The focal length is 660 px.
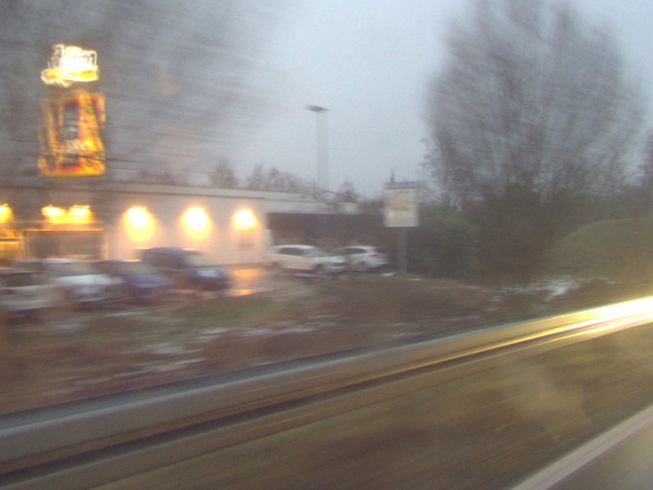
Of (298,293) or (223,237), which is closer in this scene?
(298,293)

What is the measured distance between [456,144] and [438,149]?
86 centimetres

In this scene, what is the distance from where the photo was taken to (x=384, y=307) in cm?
2359

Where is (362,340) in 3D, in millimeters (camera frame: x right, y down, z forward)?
(862, 2427, 18074)

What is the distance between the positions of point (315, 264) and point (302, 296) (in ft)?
22.7

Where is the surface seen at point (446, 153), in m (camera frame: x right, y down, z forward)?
(2.40, -1.83, 14.29)

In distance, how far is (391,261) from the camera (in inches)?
1695

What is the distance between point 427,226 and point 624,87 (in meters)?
27.9

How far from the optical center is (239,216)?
148 ft

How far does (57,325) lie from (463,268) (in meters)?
31.0

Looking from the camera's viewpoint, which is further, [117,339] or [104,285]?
[104,285]

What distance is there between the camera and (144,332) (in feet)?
59.3

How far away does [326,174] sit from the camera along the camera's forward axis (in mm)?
30748

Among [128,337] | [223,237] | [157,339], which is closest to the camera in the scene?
[128,337]

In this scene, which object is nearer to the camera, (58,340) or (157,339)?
(58,340)

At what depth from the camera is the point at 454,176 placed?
1473 cm

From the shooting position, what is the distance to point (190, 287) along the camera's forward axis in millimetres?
25439

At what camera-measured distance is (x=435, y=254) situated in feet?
142

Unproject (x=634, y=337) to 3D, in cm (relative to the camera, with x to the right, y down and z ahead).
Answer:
(412, 121, 1009)

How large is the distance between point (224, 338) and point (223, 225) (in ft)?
93.1

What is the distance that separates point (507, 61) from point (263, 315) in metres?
12.7

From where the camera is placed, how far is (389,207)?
38.7 m

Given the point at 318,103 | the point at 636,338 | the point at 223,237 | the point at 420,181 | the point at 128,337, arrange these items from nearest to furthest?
1. the point at 636,338
2. the point at 128,337
3. the point at 318,103
4. the point at 420,181
5. the point at 223,237
